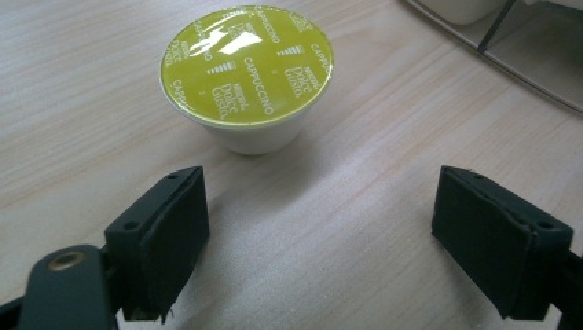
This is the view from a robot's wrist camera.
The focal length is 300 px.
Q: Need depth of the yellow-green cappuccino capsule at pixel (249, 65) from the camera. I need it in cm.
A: Around 9.3 cm.
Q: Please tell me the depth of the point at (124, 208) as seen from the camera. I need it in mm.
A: Around 110 mm.
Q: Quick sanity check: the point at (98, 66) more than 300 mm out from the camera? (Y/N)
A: N.
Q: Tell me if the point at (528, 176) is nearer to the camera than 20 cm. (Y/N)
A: Y.
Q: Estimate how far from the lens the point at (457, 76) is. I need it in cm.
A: Around 14.3 cm.
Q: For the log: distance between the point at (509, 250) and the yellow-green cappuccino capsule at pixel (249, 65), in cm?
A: Around 8.3 cm.
